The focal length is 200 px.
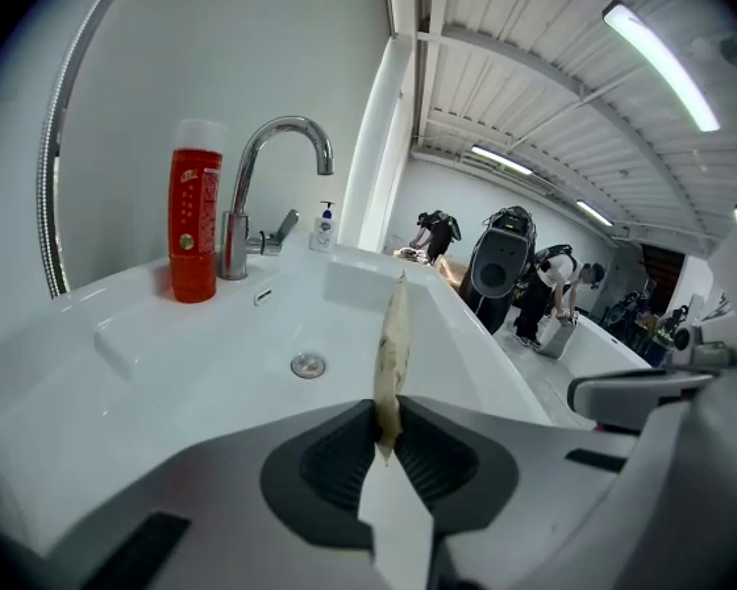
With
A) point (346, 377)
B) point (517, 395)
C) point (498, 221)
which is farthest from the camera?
point (498, 221)

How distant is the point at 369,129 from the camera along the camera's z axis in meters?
1.26

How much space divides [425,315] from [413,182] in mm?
4122

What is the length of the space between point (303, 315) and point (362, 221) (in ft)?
4.01

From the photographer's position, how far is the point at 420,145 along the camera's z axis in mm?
3597

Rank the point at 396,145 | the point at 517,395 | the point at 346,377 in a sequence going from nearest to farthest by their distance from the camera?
1. the point at 517,395
2. the point at 346,377
3. the point at 396,145

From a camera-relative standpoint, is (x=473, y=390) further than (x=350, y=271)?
No

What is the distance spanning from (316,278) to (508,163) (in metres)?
4.08

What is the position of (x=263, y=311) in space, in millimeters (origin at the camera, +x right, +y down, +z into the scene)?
(-178, 27, 319)

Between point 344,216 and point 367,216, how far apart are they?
0.24m

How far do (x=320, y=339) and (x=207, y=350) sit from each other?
0.25 metres

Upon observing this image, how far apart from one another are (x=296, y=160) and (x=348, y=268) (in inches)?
21.06

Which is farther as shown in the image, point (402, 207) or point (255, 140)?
point (402, 207)

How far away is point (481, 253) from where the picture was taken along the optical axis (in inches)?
50.00

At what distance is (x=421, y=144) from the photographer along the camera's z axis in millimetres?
3595

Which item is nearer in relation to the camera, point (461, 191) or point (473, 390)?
point (473, 390)

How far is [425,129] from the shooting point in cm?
294.5

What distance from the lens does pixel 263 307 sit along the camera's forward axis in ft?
1.04

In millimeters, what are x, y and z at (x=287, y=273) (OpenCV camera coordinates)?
(-164, -44, 390)

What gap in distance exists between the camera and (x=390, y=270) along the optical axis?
616mm

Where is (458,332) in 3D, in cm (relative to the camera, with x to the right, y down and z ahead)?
(15.5, 6.5, 31.9)

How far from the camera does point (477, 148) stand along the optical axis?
265.9 centimetres

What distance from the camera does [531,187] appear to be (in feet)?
10.21
